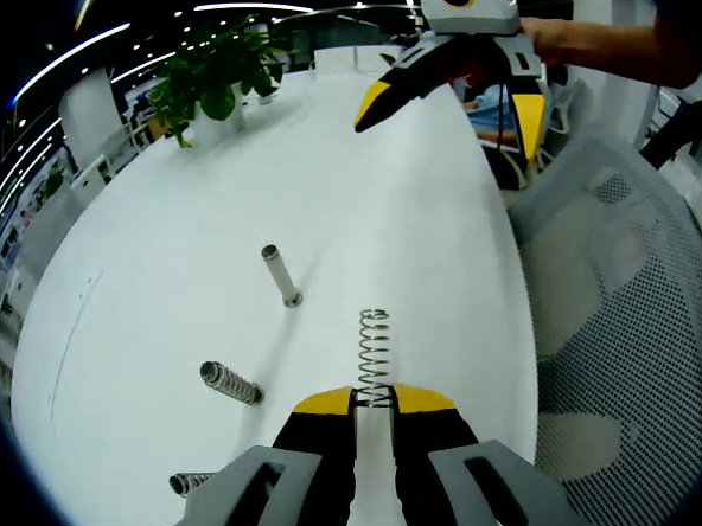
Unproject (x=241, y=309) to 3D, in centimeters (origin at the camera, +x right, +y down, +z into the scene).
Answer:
(-9.5, 4.0, 20.1)

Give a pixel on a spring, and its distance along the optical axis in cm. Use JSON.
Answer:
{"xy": [230, 382], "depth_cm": 12.1}

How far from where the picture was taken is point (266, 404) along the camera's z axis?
0.490ft

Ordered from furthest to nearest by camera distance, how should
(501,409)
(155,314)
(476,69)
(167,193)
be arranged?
1. (167,193)
2. (155,314)
3. (476,69)
4. (501,409)

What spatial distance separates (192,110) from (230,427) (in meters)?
0.592

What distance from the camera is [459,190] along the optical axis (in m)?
0.283

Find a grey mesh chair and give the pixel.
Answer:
(619, 337)

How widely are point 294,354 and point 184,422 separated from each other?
4.54 inches

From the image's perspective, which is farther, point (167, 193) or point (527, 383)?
point (167, 193)

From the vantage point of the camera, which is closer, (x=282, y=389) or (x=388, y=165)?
(x=282, y=389)

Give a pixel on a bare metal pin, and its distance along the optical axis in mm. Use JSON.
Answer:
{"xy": [281, 275], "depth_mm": 173}

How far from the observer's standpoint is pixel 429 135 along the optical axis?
395 mm

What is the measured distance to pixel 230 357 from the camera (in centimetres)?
17.3

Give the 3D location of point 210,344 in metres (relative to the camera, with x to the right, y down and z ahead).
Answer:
(-0.120, 0.067, 0.181)

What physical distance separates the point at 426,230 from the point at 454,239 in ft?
0.099

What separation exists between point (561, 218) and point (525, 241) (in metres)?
0.053

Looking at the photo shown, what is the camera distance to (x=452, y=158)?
337mm

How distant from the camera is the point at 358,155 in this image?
35.0 cm

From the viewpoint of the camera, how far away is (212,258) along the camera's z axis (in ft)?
0.797

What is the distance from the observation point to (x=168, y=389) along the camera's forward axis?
15.4 centimetres
